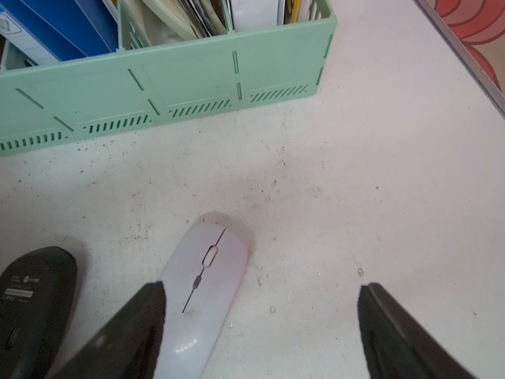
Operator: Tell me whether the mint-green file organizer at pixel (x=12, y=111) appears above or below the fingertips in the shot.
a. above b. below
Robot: a. above
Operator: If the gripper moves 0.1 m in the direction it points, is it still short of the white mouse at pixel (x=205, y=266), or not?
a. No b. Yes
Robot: a. No
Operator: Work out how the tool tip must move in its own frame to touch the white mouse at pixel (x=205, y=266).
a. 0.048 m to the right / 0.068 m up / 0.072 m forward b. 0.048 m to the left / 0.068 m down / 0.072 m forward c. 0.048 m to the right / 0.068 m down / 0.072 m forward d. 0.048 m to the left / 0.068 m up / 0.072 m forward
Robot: b. 0.048 m to the left / 0.068 m down / 0.072 m forward
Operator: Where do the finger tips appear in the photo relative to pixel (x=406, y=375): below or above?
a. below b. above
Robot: b. above
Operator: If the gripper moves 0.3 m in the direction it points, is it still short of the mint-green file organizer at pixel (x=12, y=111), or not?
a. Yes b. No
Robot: b. No
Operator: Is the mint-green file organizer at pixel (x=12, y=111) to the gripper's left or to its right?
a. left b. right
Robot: a. left
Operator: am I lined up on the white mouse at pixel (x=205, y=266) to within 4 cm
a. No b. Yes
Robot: a. No
